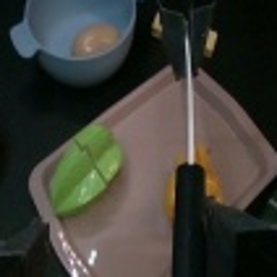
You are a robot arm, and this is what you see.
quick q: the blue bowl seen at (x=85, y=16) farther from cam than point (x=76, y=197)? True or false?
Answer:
true
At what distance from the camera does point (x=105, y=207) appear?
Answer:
approximately 37.2 cm
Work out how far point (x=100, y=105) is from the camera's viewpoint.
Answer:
approximately 43.0 cm
